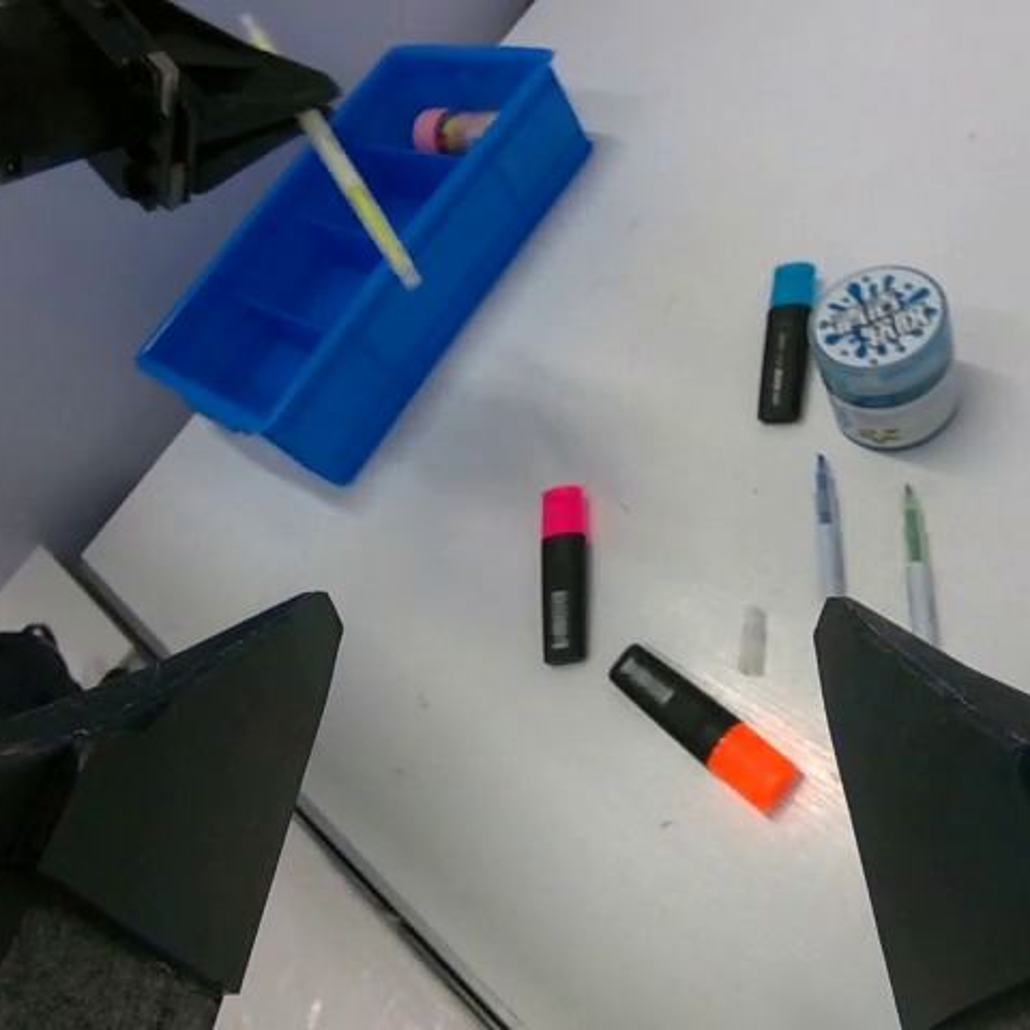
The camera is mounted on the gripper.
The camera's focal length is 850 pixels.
Please compute the straight-line distance between the blue pen @ (827, 505) and the pink-capped highlighter @ (565, 503). In m, please.
0.148 m
What's the minimum gripper opening that fits around the orange-capped highlighter @ (730, 749) in m?
0.025 m
Tell me the distance from the viewpoint to the orange-capped highlighter @ (730, 749). In m, please.
0.381 m
Guess the length of the orange-capped highlighter @ (730, 749). In m, please.
0.106 m
